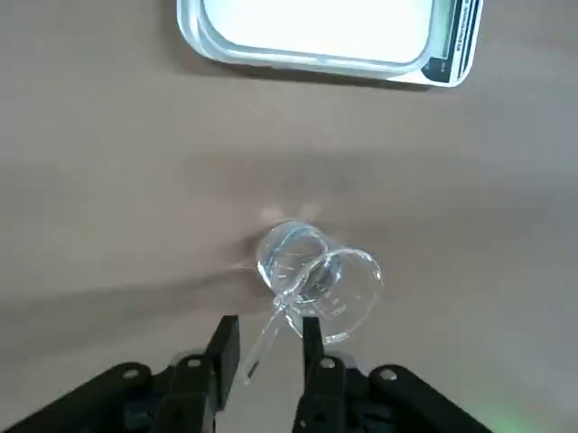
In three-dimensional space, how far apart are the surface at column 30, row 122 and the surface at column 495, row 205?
Somewhere around 35.8 cm.

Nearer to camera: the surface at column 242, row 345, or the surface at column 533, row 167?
The surface at column 242, row 345, I think.

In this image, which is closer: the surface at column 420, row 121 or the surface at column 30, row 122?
the surface at column 30, row 122

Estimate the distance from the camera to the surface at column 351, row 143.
Somewhere near 25.2 cm.

